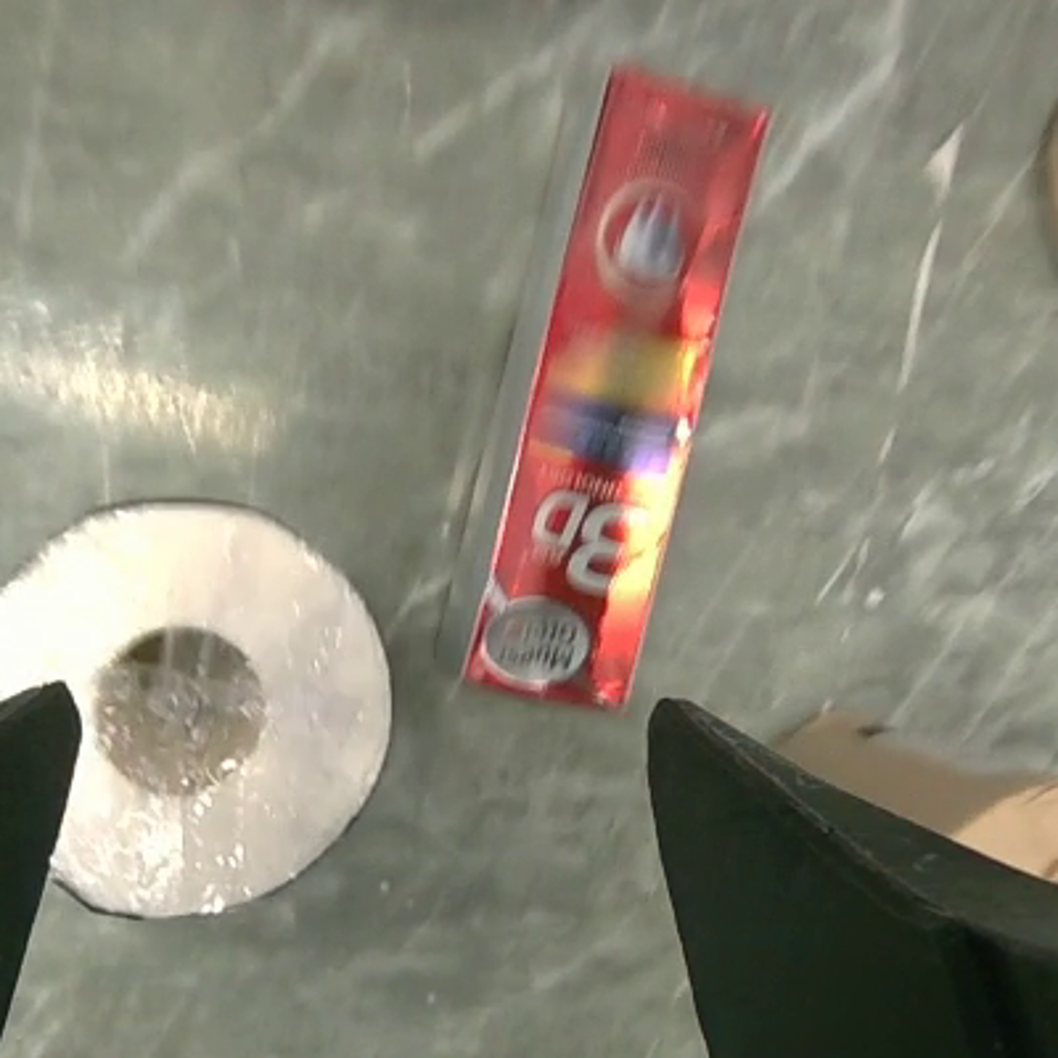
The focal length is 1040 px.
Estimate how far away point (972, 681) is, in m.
0.391
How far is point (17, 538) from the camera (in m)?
0.334
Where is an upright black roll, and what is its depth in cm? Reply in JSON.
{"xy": [178, 704], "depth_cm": 24.4}
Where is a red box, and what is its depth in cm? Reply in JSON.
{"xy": [614, 493], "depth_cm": 32.6}
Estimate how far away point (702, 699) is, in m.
0.375
